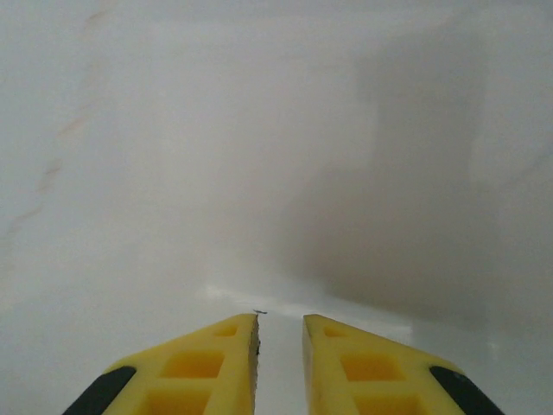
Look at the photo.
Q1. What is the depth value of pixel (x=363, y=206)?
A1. Roughly 91 mm.

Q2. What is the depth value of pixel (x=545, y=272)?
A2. Roughly 81 mm.

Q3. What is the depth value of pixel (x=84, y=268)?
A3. Roughly 138 mm.

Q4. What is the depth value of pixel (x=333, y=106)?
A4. Roughly 86 mm.

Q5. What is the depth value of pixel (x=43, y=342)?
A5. Roughly 166 mm.

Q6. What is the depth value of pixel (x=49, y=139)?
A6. Roughly 123 mm.

